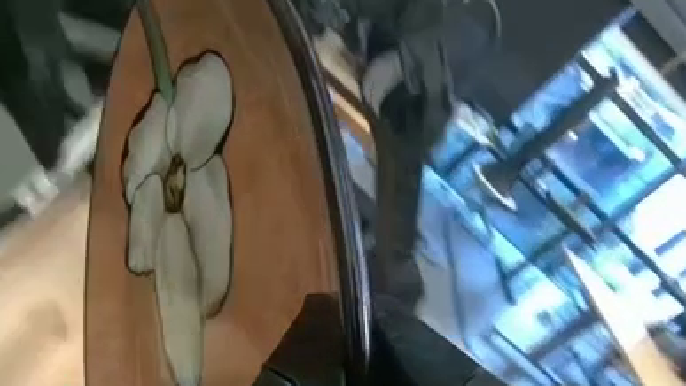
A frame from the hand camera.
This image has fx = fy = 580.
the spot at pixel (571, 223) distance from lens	14.5 ft
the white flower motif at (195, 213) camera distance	0.5 ft
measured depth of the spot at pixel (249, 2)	0.4 ft
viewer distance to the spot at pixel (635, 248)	14.6 ft
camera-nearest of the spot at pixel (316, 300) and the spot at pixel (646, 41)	the spot at pixel (316, 300)
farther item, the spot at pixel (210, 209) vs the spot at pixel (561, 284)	the spot at pixel (561, 284)
